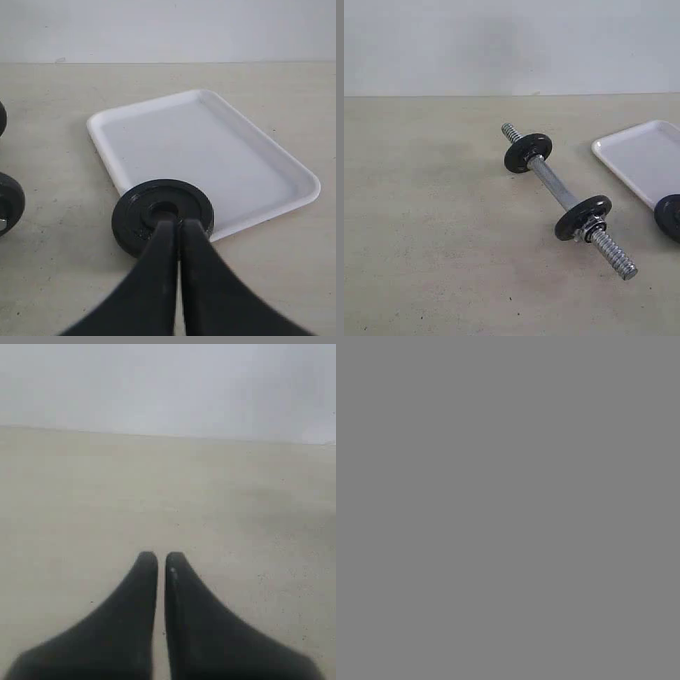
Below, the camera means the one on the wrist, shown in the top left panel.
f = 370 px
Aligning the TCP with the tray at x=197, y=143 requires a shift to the right.
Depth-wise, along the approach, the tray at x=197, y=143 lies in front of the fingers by 33.6 centimetres.
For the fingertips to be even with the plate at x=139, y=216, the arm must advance 19.0 centimetres.
